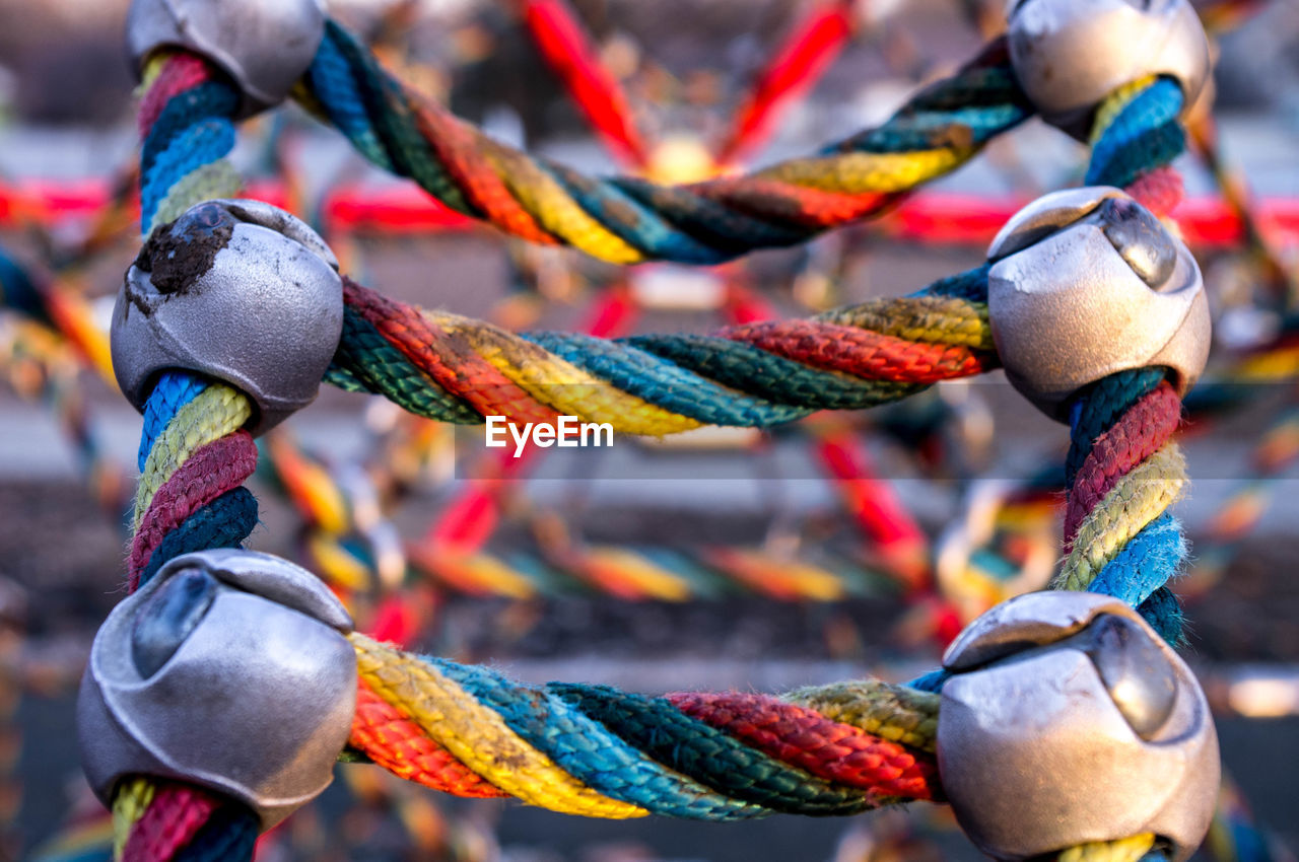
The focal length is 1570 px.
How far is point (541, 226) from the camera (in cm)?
35.6
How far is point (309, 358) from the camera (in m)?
0.304
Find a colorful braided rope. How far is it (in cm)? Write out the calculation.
Pixel: (641, 203)
Edge pixels: (304, 104), (1016, 125)
Size in pixels = sqrt((1016 - 304)^2 + (125 - 104)^2) = 712 px
True size ≈ 16.0 cm
Depth = focal length * true size / size in pixels = 1570 * 16.0 / 712 = 35.3 cm
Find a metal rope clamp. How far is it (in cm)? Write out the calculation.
Pixel: (222, 683)
Edge pixels: (77, 712), (355, 657)
Size in pixels = sqrt((355 - 77)^2 + (712 - 657)^2) = 283 px
True size ≈ 4.8 cm
Depth = focal length * true size / size in pixels = 1570 * 4.8 / 283 = 26.6 cm
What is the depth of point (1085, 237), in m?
0.301
